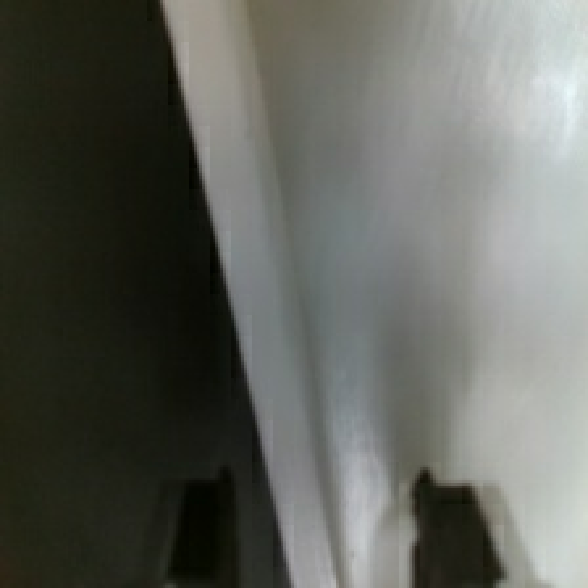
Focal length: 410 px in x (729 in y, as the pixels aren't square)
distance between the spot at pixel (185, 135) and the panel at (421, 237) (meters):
0.05
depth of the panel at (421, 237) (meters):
0.09
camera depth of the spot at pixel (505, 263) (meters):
0.09
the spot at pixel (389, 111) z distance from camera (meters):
0.08
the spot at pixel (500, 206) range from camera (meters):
0.08
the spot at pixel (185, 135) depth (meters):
0.07
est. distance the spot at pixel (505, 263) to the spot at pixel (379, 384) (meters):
0.03
